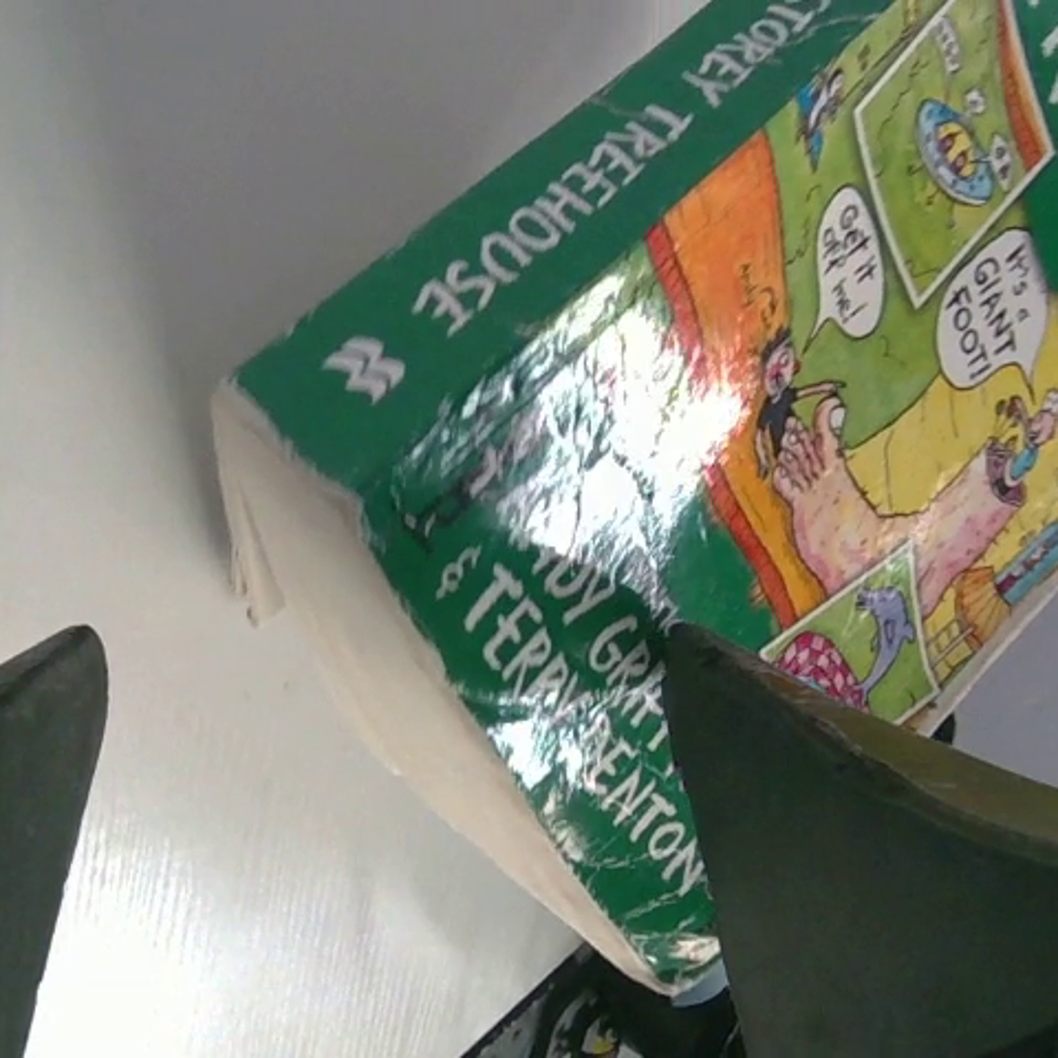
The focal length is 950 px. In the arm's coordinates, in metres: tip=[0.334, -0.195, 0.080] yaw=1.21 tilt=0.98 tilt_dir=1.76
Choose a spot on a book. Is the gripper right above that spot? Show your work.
Book: pixel (741, 384)
Spot straight below the gripper: (382, 645)
Gap right in the picture ≈ 0.043 m
Gap up in the picture ≈ 0.039 m
Picture right, in the arm's axes = (cos(yaw), sin(yaw)) = (cos(1.21), sin(1.21)) = (0.353, 0.936)
Picture up, in the arm's axes = (-sin(yaw), cos(yaw)) = (-0.936, 0.353)
Move = gap right × picture right + gap up × picture up = 0.043 × (0.353, 0.936) + 0.039 × (-0.936, 0.353) = (-0.021, 0.054) m
Goal = tip + move = (0.334, -0.195) + (-0.021, 0.054) = (0.313, -0.141) m
Distance to move = √((-0.021)² + 0.054²) = 0.058 m
Lined up (within 0.02 m)? 0.058 ≥ 0.02, so no
